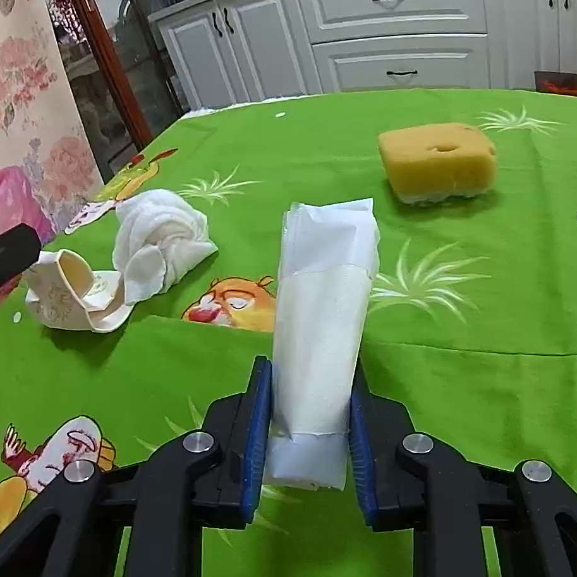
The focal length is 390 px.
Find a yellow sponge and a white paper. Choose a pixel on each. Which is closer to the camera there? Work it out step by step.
Yellow sponge: pixel (430, 163), depth ≈ 20.2 cm
White paper: pixel (328, 265), depth ≈ 11.4 cm
Compare the depths: 11.4 < 20.2
Answer: white paper
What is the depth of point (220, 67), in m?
1.675
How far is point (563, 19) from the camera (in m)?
0.977
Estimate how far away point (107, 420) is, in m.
0.171
